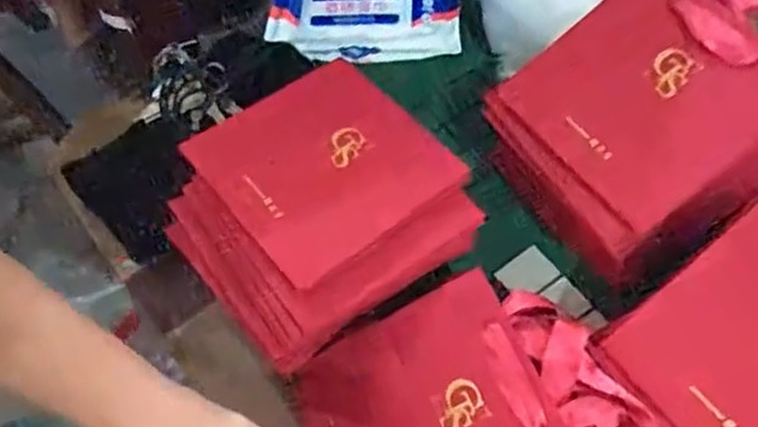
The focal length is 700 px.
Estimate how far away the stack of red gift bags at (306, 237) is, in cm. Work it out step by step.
Opposite edges: (205, 284), (426, 128)
Actual size ≈ 18.3 cm
Apparent size = √((426 - 205)² + (284 - 128)²) = 271 px
Distance from the camera = focal length × actual size / apparent size = 700 × 18.3 / 271 = 47.3 cm
